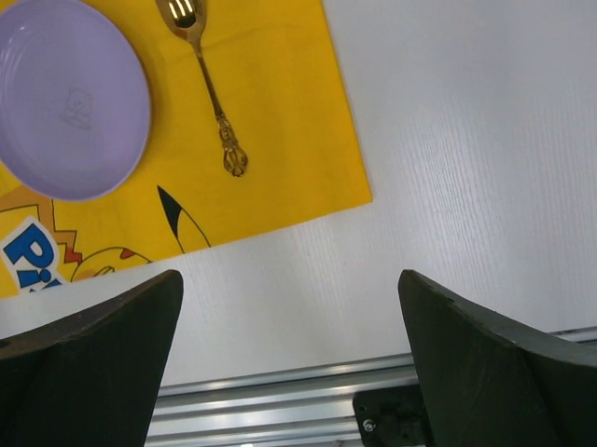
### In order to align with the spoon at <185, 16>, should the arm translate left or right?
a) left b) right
a

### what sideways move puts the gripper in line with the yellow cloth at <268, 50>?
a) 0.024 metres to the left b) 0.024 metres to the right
a

